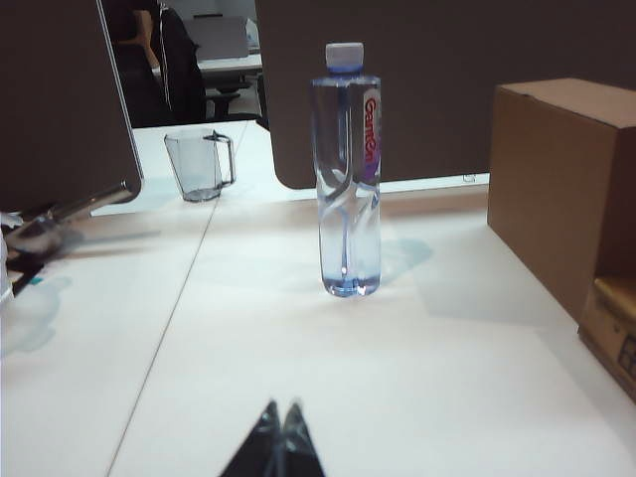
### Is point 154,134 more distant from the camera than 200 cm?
no

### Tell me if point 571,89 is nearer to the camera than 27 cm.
no

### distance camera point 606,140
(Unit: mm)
327 mm

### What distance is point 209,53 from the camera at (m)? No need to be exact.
3.92 m

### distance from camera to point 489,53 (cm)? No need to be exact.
64 cm

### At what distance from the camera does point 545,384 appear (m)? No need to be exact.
0.34 m

